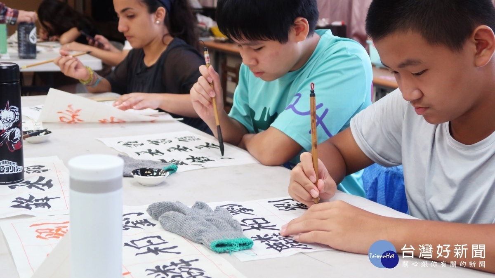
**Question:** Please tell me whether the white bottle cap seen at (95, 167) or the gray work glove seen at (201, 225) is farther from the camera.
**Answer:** The gray work glove.

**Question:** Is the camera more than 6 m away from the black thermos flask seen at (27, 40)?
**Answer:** No.

